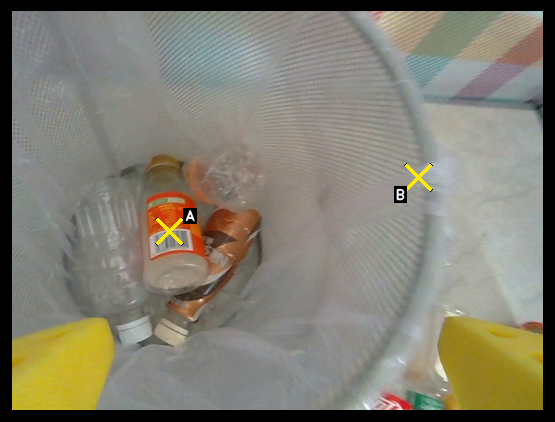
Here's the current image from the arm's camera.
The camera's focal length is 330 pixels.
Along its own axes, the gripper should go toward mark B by 7.2 cm to the right and 1.7 cm up.
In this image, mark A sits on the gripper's left.
